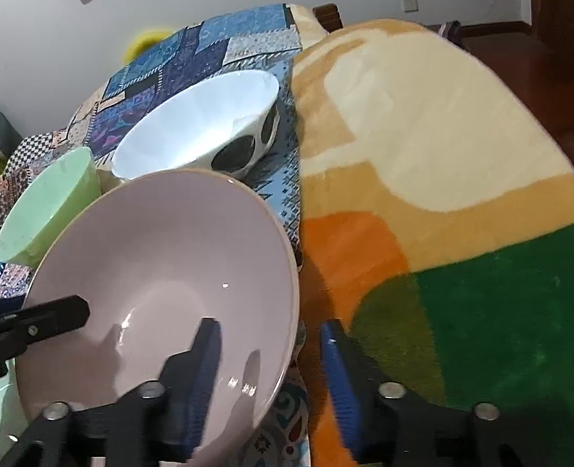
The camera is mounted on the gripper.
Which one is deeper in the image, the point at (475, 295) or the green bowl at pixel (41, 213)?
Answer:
The green bowl at pixel (41, 213)
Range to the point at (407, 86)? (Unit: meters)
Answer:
0.207 m
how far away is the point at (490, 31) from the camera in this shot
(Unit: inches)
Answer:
54.9 in
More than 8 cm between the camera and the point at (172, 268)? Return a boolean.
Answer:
True
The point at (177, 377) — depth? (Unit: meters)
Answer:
0.080 m
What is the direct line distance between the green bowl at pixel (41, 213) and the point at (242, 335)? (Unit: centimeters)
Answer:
30.8 cm
